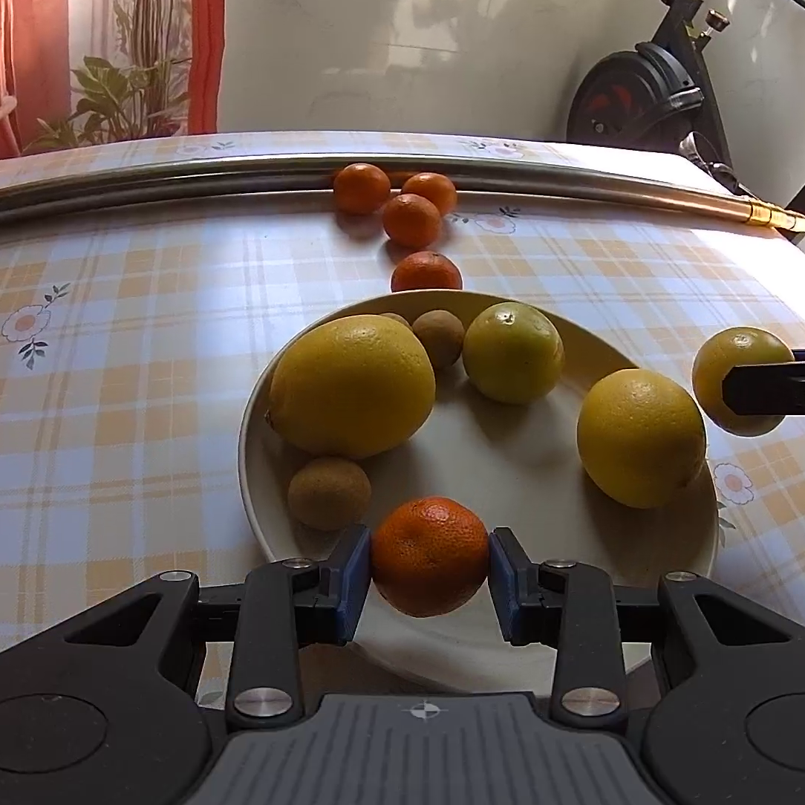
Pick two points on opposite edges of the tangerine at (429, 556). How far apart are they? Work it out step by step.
Physical size ~ 3.3 cm
Endpoints: (427, 498), (432, 616)
Size in the image = sqrt((432 - 427)**2 + (616 - 498)**2) = 118 px
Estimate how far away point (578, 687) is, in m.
0.07
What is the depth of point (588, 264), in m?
0.38
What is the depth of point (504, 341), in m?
0.24
